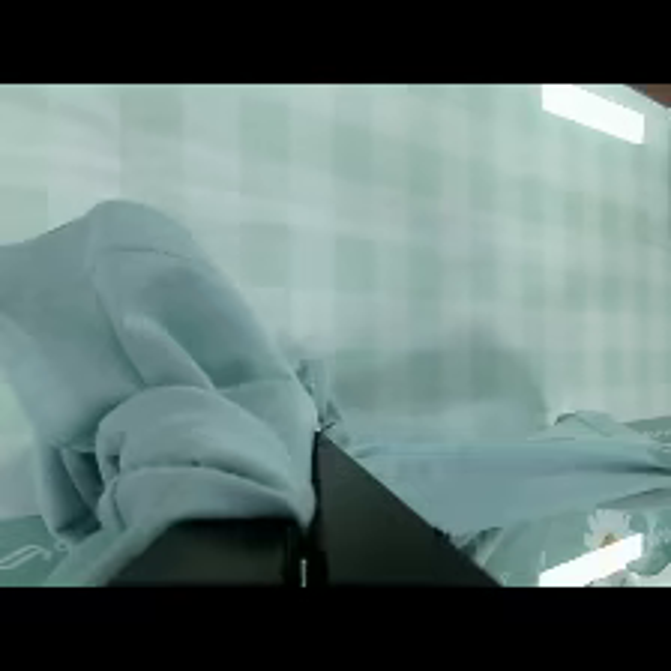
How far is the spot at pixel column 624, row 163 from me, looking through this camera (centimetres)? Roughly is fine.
78 cm, roughly.
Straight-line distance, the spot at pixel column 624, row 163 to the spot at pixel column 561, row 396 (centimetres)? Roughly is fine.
That's roughly 28 cm.
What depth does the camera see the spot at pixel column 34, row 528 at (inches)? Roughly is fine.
It's about 13 in away.
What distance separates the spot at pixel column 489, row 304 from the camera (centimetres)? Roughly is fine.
60 cm or so.
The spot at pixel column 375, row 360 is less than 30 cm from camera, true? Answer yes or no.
no
